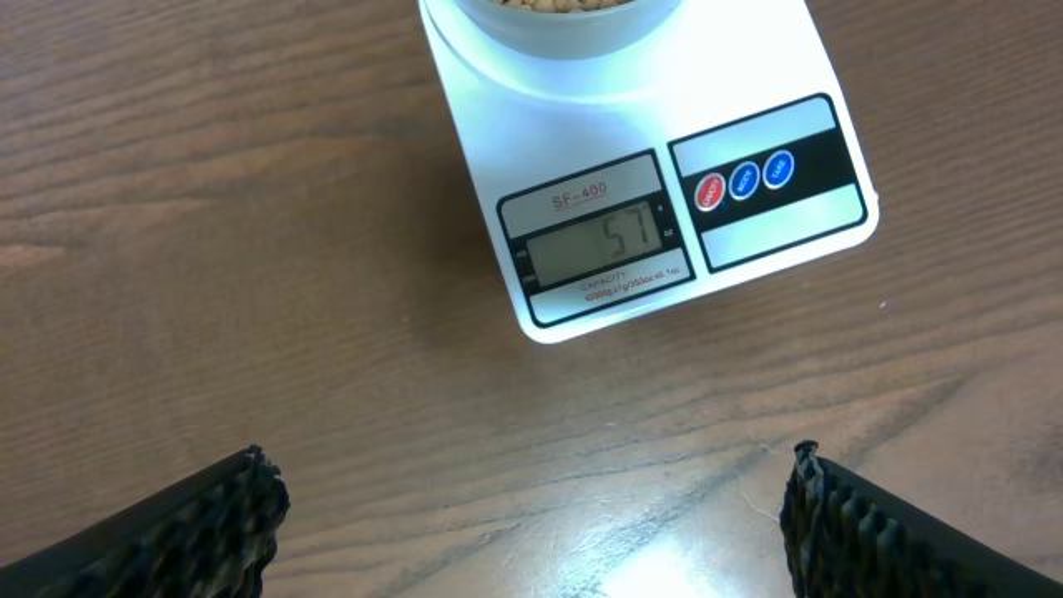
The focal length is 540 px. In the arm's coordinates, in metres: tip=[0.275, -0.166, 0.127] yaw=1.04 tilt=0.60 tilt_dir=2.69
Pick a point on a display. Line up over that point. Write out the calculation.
Display: pixel (607, 240)
Spot straight below the gripper: (549, 425)
Gap right in the image ≈ 0.023 m
Gap up in the image ≈ 0.075 m
Image right, in the arm's axes = (cos(yaw), sin(yaw)) = (cos(1.04), sin(1.04)) = (0.506, 0.862)
Image up, in the arm's axes = (-sin(yaw), cos(yaw)) = (-0.862, 0.506)
Move = gap right × image right + gap up × image up = 0.023 × (0.506, 0.862) + 0.075 × (-0.862, 0.506) = (-0.053, 0.058) m
Target = tip + move = (0.275, -0.166) + (-0.053, 0.058) = (0.222, -0.108) m
Distance to move = √((-0.053)² + 0.058²) = 0.079 m
Lined up before the move (within 0.02 m)? 0.079 ≥ 0.02, so no
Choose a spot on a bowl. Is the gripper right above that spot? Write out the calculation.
Bowl: pixel (567, 35)
Spot straight below the gripper: (549, 425)
Gap right in the image ≈ 0.007 m
Gap up in the image ≈ 0.128 m
Image right, in the arm's axes = (cos(yaw), sin(yaw)) = (cos(1.04), sin(1.04)) = (0.506, 0.862)
Image up, in the arm's axes = (-sin(yaw), cos(yaw)) = (-0.862, 0.506)
Move = gap right × image right + gap up × image up = 0.007 × (0.506, 0.862) + 0.128 × (-0.862, 0.506) = (-0.107, 0.071) m
Target = tip + move = (0.275, -0.166) + (-0.107, 0.071) = (0.168, -0.095) m
Distance to move = √((-0.107)² + 0.071²) = 0.128 m
Lined up (within 0.02 m)? 0.128 ≥ 0.02, so no
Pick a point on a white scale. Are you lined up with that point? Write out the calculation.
White scale: pixel (666, 156)
Spot straight below the gripper: (549, 425)
Gap right in the image ≈ 0.047 m
Gap up in the image ≈ 0.108 m
Image right, in the arm's axes = (cos(yaw), sin(yaw)) = (cos(1.04), sin(1.04)) = (0.506, 0.862)
Image up, in the arm's axes = (-sin(yaw), cos(yaw)) = (-0.862, 0.506)
Move = gap right × image right + gap up × image up = 0.047 × (0.506, 0.862) + 0.108 × (-0.862, 0.506) = (-0.069, 0.095) m
Target = tip + move = (0.275, -0.166) + (-0.069, 0.095) = (0.206, -0.071) m
Distance to move = √((-0.069)² + 0.095²) = 0.117 m
Lined up (within 0.02 m)? 0.117 ≥ 0.02, so no
